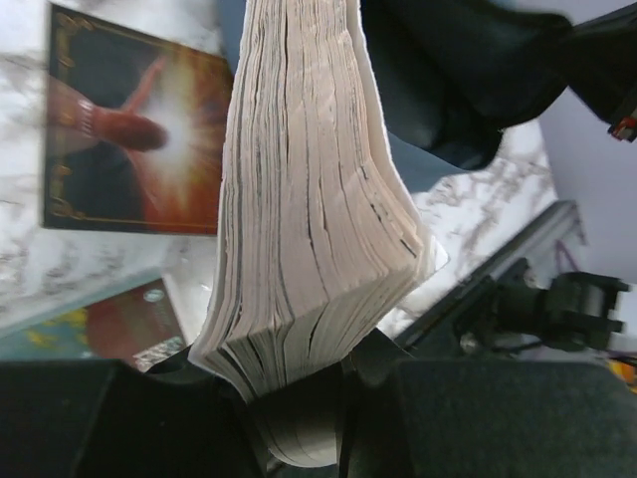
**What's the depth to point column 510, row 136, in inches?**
23.3

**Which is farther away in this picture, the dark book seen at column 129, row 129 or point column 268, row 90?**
dark book seen at column 129, row 129

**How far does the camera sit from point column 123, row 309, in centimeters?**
25.2

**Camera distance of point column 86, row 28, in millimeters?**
257

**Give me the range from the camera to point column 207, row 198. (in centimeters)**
29.9

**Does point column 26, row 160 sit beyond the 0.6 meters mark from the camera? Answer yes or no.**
No.

